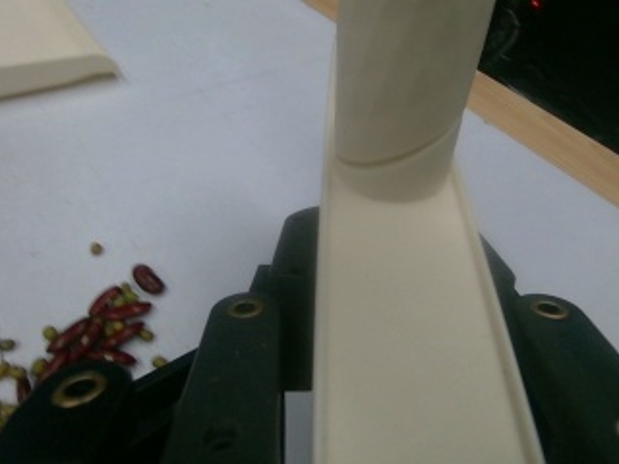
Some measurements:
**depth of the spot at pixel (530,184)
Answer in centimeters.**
approximately 24.3 cm

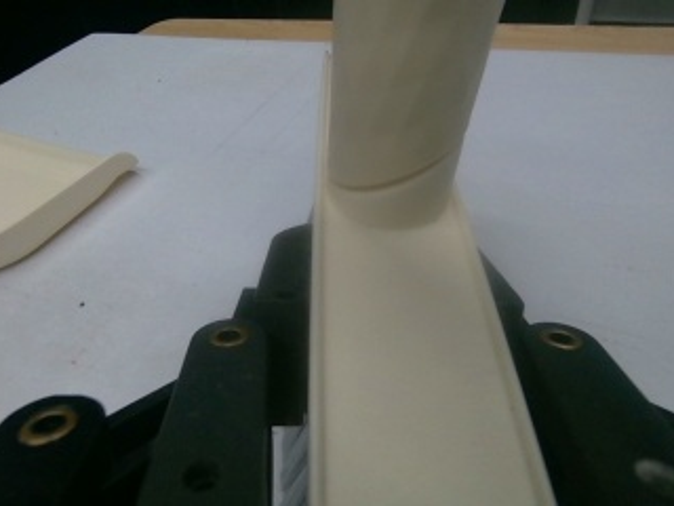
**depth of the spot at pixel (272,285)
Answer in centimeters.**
approximately 8.7 cm

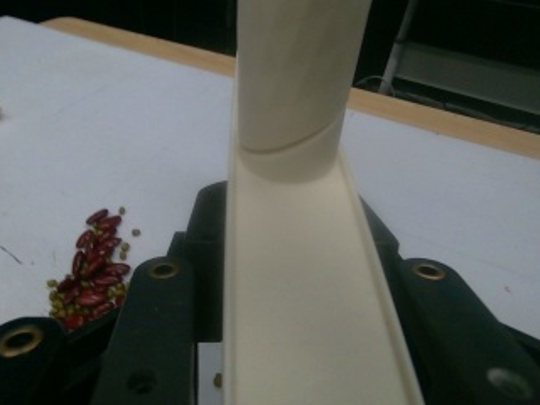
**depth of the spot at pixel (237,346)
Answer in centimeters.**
approximately 6.4 cm

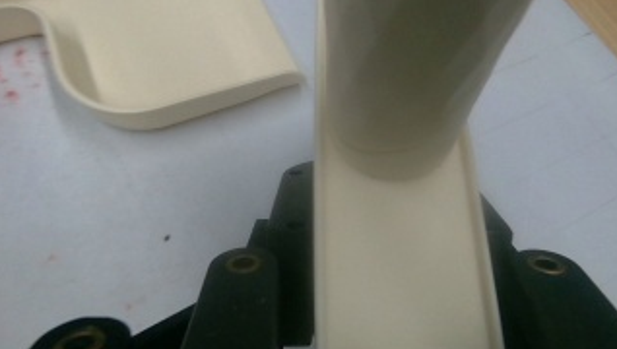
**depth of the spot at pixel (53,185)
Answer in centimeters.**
approximately 18.5 cm

